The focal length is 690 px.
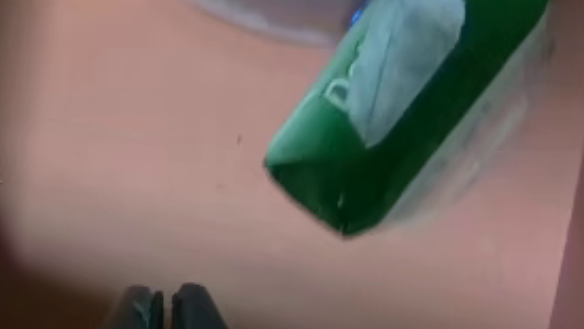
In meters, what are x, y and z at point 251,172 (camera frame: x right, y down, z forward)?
(-0.013, 0.002, 0.214)

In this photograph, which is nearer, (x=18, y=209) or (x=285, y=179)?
(x=285, y=179)

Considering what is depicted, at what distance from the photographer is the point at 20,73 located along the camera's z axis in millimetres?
220

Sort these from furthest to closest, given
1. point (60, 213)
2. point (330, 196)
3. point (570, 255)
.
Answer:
point (60, 213) > point (570, 255) > point (330, 196)

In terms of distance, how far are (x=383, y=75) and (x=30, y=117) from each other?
0.145 m

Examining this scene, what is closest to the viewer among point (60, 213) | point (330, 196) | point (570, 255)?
point (330, 196)

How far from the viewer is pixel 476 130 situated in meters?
0.132

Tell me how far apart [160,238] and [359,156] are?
117 millimetres

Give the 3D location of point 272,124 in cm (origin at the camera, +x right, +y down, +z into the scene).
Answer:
(-0.7, -1.2, 21.3)

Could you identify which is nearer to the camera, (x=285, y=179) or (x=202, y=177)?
(x=285, y=179)

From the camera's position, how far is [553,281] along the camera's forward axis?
0.207 metres

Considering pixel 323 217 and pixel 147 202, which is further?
pixel 147 202

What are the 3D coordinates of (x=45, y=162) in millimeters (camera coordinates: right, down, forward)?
(-82, 0, 221)

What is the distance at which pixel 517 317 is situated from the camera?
20.8 cm

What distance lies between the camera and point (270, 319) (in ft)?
0.710

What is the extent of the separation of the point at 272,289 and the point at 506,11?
0.406 ft

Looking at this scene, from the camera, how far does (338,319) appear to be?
214mm

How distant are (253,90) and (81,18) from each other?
6.2cm

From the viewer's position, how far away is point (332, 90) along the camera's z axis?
121 mm

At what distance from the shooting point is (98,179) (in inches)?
8.66

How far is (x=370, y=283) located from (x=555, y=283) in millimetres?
48

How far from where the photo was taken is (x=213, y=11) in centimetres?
20.3
